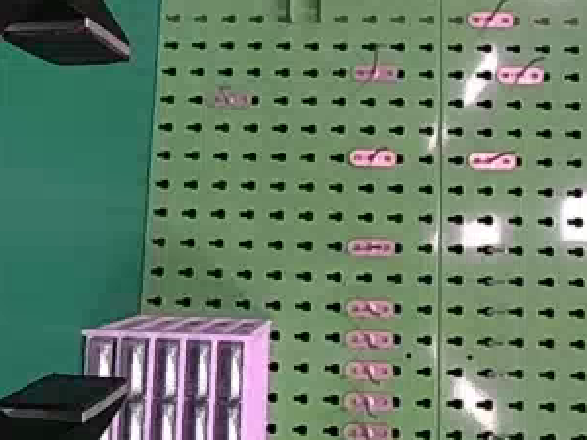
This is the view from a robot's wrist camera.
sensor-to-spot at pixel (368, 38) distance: 72.8cm
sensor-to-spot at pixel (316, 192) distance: 71.7cm
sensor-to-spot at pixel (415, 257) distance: 68.8cm
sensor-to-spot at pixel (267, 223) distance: 72.4cm
